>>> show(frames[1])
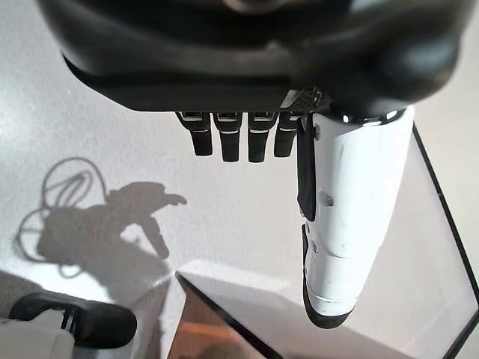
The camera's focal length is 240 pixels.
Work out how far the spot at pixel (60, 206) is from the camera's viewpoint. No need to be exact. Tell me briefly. Estimated at 0.48 meters.
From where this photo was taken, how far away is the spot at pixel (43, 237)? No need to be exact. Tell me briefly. Depth: 0.45 meters.
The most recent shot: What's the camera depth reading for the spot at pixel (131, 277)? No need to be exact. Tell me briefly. 0.51 meters or so.
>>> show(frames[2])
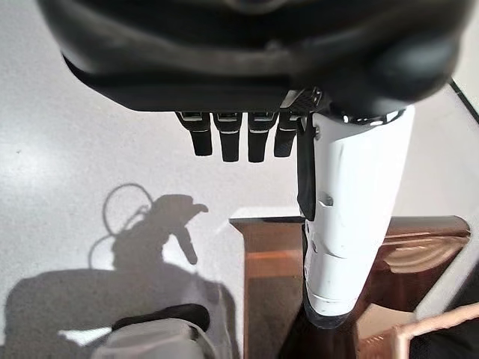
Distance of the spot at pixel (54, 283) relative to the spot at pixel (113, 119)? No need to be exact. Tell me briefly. Straight line: 0.37 meters.
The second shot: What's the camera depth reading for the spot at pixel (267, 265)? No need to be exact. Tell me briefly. Its depth is about 0.62 meters.
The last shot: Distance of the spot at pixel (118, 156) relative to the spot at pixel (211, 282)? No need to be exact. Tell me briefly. I get 0.36 meters.
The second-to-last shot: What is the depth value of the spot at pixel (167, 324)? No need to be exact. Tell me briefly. The depth is 0.52 meters.
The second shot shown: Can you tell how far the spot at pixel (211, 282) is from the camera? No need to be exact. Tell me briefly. Somewhere near 0.56 meters.
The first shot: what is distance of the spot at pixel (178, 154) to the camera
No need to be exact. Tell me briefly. Approximately 0.64 meters.
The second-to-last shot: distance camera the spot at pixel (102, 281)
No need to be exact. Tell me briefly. About 0.48 meters from the camera.
